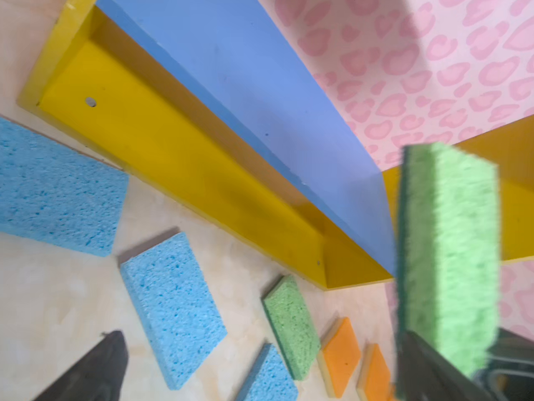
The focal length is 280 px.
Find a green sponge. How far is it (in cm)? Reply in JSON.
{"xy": [285, 309], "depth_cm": 39.4}
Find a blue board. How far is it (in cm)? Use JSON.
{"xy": [180, 0], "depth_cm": 22.1}
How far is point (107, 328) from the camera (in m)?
0.239
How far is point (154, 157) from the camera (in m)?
0.316
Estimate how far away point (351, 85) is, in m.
0.653
